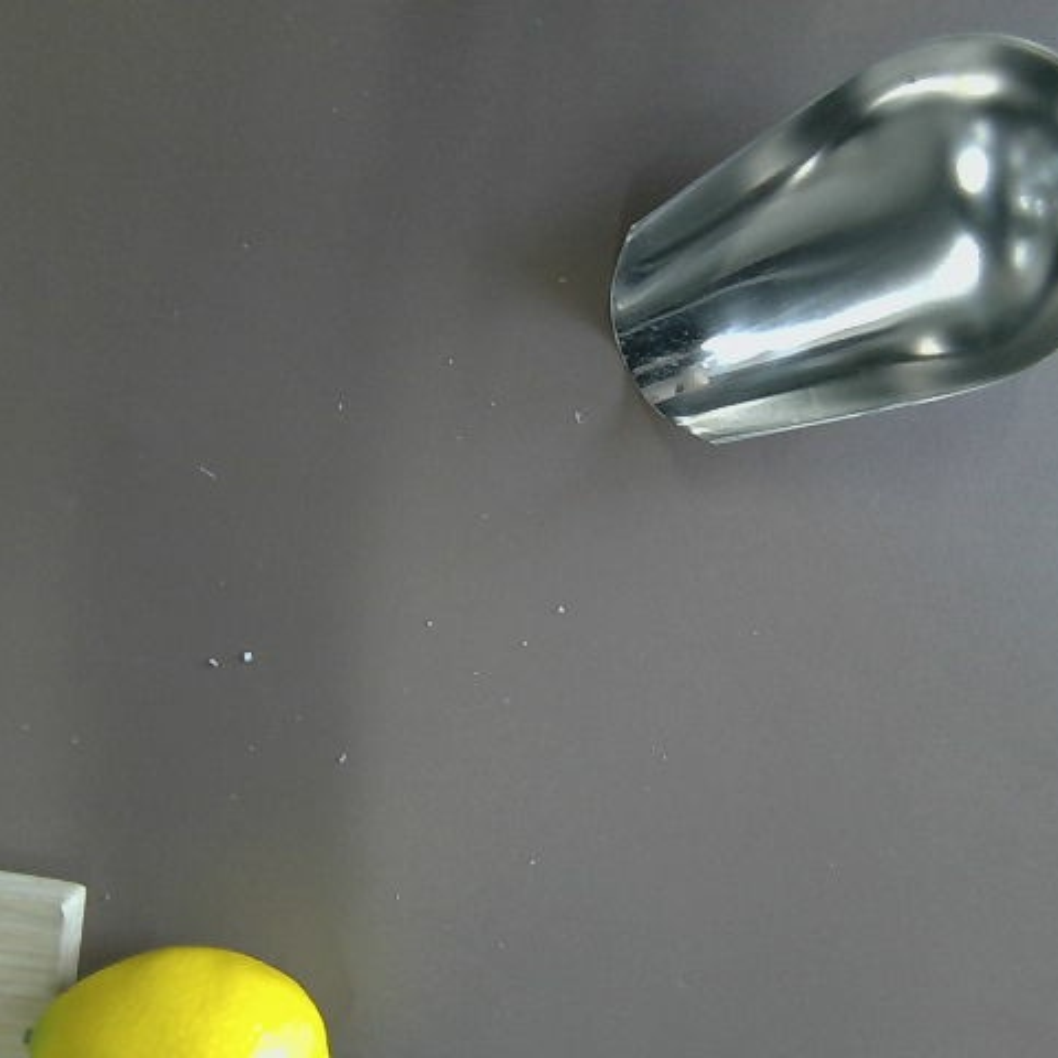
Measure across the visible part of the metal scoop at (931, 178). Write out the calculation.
Real span ≈ 10.0 cm
Opposite edges: (880, 65), (1019, 370)
Apparent span = √((1019 - 880)² + (370 - 65)²) = 335 px
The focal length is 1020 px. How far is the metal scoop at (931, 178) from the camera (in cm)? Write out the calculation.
Distance from the camera = focal length · real span / apparent span = 1020 · 10.0 / 335 = 30.4 cm
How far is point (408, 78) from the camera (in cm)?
31.5
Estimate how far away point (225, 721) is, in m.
0.336
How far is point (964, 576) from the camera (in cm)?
34.4
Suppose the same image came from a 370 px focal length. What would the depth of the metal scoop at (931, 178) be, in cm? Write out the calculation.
Distance from the camera = focal length · real span / apparent span = 370 · 10.0 / 335 = 11.0 cm
